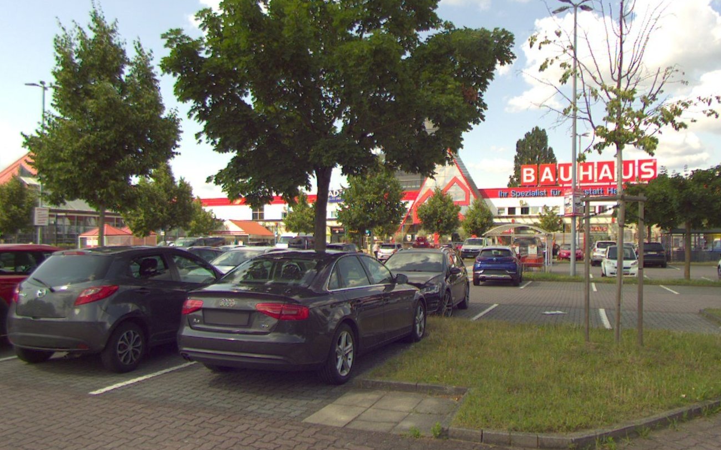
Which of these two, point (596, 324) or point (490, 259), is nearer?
point (596, 324)

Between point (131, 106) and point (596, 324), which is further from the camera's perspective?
point (131, 106)

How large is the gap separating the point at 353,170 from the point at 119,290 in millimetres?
4115

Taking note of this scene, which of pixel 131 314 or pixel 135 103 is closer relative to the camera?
pixel 131 314

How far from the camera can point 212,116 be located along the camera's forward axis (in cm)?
878

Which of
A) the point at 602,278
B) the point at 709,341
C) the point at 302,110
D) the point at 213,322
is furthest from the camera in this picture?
the point at 602,278

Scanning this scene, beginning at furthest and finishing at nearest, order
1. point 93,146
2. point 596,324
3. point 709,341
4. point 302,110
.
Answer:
point 93,146 > point 302,110 > point 596,324 > point 709,341

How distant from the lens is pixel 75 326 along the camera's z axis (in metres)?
6.14

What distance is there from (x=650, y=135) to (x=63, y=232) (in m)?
67.4

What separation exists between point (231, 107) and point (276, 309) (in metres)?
4.73

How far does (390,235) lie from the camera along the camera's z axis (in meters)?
77.2

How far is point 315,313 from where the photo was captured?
5.47 m

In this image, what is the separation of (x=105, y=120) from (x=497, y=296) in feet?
35.7

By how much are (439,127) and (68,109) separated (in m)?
8.62

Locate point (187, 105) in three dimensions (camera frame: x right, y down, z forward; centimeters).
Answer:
(-291, -192, 918)

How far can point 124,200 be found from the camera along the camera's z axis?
13.8m

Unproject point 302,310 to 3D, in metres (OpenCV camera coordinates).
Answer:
(-0.59, 0.82, 5.43)

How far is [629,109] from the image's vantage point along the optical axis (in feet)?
22.1

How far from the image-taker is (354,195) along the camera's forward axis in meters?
28.2

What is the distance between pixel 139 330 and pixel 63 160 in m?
6.65

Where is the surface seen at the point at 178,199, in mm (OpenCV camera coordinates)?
(-11345, -1510, 33900)

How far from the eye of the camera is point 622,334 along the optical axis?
741cm

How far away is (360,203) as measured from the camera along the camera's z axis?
27.8m
